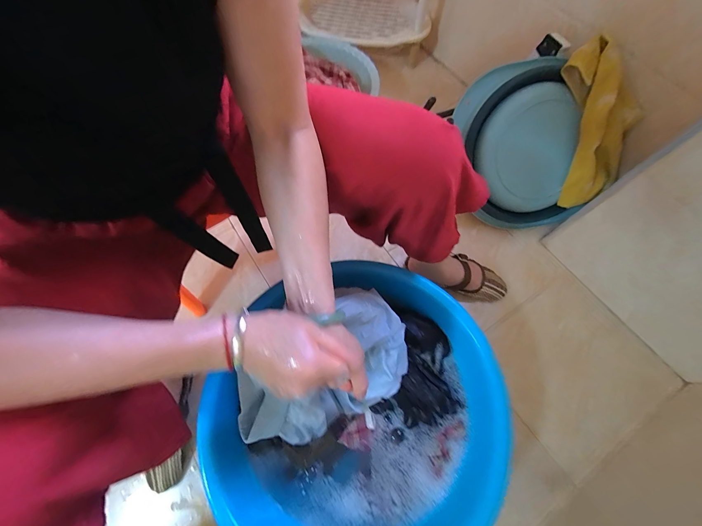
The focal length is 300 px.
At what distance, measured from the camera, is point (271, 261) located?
0.760 metres

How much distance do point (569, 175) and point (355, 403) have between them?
0.688 meters

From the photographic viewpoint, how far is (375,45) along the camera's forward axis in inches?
37.72

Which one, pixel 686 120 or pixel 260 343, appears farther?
pixel 686 120

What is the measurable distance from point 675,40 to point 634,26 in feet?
0.419

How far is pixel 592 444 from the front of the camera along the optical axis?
23.96 inches

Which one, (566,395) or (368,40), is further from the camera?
(368,40)

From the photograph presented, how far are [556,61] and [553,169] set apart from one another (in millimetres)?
224

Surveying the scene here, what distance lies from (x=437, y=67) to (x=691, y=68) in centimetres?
65.2

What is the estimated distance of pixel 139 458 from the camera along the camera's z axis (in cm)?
31.7

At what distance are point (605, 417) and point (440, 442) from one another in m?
0.390

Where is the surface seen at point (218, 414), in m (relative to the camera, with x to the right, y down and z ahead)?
(-0.220, 0.252, 0.491)

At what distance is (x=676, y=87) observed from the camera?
0.575 m

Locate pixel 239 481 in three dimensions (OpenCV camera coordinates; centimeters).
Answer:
(-18.0, 35.1, 47.5)

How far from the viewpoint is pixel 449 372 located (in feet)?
1.875

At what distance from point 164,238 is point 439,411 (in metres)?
0.550

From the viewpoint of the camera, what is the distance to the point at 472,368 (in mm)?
533

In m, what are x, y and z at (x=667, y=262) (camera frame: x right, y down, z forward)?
(0.622, 0.000, 0.582)

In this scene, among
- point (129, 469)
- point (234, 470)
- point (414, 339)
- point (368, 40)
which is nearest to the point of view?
point (129, 469)

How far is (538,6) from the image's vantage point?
70.0cm

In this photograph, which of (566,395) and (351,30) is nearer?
(566,395)

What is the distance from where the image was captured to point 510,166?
0.695 m

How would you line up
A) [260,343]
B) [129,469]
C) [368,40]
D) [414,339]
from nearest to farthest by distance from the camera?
[260,343], [129,469], [414,339], [368,40]
